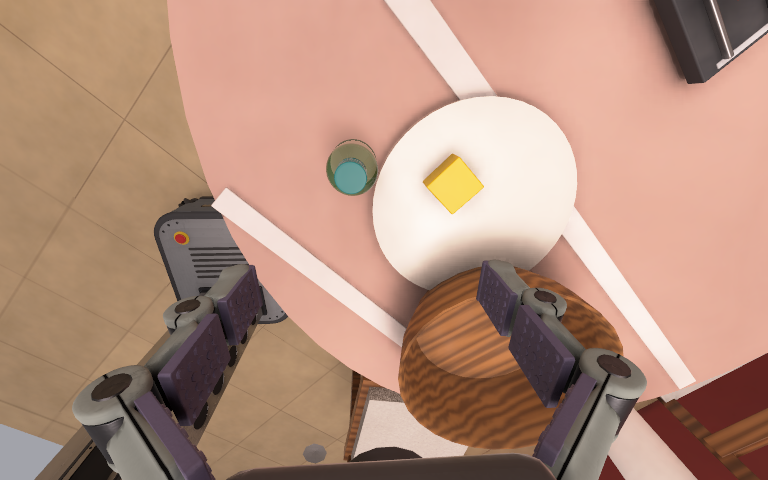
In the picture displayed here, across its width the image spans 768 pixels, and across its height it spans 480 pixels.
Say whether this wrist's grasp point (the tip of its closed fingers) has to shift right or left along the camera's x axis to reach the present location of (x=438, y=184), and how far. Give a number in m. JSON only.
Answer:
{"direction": "right", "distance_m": 0.070}

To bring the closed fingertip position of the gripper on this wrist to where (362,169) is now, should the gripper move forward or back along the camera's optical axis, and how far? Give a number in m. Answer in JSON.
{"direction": "forward", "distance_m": 0.149}

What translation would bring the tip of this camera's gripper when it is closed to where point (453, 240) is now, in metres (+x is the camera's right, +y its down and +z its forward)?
(0.103, -0.019, 0.256)

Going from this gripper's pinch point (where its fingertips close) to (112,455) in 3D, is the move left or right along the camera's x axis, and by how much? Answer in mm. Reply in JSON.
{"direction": "left", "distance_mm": 57}

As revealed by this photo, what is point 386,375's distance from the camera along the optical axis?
539 mm

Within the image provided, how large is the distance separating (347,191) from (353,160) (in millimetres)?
32

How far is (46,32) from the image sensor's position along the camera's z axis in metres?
0.885

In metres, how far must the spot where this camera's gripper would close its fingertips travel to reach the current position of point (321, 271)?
0.306

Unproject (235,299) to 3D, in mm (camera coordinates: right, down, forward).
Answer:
(-59, 23, 112)

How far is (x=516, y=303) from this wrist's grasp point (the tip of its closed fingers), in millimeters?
64

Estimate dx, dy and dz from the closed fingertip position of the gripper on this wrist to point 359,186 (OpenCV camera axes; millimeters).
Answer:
(-19, -76, 156)

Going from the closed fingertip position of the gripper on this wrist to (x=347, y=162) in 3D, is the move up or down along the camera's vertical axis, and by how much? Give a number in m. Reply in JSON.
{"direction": "up", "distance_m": 0.098}

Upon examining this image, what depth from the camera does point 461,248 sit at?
40.1cm

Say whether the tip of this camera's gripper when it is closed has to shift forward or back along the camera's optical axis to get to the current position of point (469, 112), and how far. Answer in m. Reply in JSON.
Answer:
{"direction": "forward", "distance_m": 0.192}

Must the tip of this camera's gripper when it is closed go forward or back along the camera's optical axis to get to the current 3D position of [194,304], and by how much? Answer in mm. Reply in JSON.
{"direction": "back", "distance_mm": 38}

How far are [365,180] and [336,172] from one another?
30mm

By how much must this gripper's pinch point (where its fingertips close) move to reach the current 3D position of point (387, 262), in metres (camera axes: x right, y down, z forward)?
(0.011, 0.014, 0.296)

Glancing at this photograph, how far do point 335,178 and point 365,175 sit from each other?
31 mm

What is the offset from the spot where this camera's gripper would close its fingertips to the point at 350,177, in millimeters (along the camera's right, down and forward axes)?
(-28, -84, 152)

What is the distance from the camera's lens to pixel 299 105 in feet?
1.105
